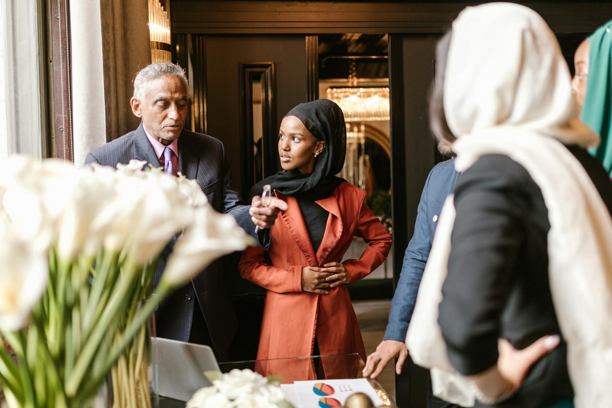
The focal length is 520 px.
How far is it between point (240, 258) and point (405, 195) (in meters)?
1.74

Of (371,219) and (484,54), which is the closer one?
(484,54)

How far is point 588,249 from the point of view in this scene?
31.1 inches

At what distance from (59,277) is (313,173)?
4.75 feet

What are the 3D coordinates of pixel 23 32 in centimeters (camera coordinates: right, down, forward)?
(-97, -59, 181)

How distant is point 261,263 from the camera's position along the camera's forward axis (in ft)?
6.68

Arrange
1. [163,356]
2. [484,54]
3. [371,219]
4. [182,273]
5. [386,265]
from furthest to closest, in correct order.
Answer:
[386,265]
[371,219]
[163,356]
[484,54]
[182,273]

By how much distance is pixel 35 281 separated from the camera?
0.59 metres

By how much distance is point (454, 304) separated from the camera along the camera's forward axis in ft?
2.61

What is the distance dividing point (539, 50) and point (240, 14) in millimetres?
2750

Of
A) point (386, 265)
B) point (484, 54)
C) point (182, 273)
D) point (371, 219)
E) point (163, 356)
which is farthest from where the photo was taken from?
point (386, 265)

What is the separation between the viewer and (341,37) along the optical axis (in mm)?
6255

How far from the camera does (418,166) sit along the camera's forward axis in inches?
139

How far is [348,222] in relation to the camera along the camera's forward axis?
84.5 inches

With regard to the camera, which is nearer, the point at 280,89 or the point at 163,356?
the point at 163,356

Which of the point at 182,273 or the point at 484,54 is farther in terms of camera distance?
the point at 484,54

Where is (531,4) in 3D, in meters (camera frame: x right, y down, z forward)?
(1.48, -1.31, 3.44)

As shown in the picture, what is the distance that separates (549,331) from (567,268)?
0.39ft

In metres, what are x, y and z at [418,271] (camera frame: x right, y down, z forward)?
(0.37, 0.22, 1.75)

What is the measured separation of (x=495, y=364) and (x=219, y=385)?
0.44 metres

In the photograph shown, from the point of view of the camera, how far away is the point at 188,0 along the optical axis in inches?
127

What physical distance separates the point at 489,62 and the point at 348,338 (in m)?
1.41

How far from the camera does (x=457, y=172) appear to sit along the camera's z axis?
1560mm
